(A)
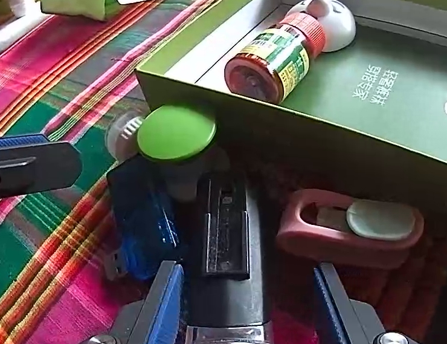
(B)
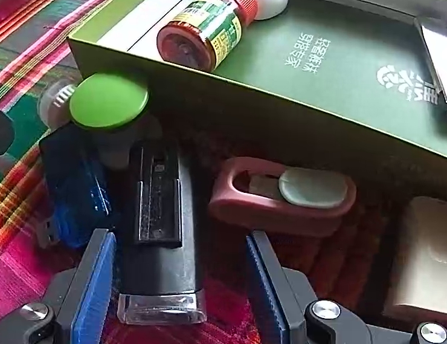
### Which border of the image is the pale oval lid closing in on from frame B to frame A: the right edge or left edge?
Right edge.

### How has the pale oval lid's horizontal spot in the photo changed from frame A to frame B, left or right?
Left.

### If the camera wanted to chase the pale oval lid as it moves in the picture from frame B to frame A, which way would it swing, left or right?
Right.

